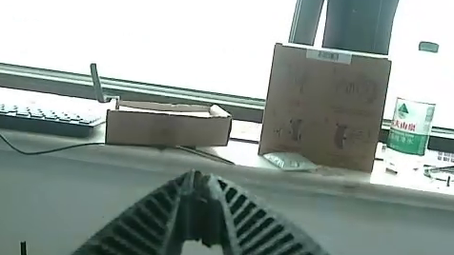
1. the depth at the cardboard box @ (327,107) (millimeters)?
641 millimeters
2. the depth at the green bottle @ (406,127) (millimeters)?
742 millimeters
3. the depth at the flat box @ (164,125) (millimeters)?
636 millimeters
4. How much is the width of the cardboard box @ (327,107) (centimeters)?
17 centimeters
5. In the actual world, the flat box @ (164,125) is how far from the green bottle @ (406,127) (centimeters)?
41 centimeters
